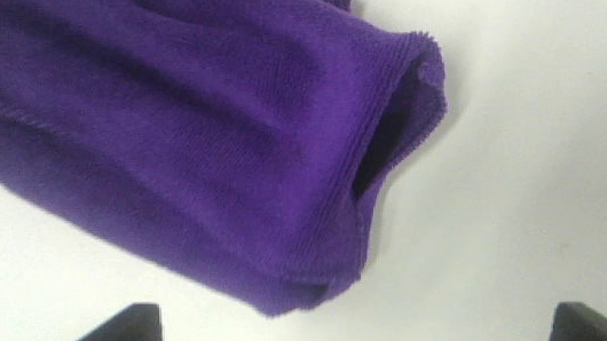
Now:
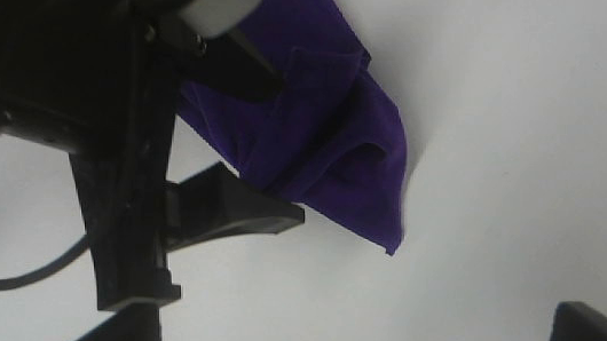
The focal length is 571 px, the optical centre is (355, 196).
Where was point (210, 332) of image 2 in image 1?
out of view
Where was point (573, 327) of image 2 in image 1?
on the gripper
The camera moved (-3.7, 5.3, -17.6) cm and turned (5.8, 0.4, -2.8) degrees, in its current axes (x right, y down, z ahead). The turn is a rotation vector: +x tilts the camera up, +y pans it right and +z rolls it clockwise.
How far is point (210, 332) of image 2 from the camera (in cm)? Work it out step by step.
Match in image 1: out of view, so can't triangulate
Estimated depth ~ 37.5 cm
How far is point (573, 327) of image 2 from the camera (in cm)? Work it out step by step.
Match in image 1: it moves with the camera, so can't triangulate
Estimated depth ~ 10.8 cm
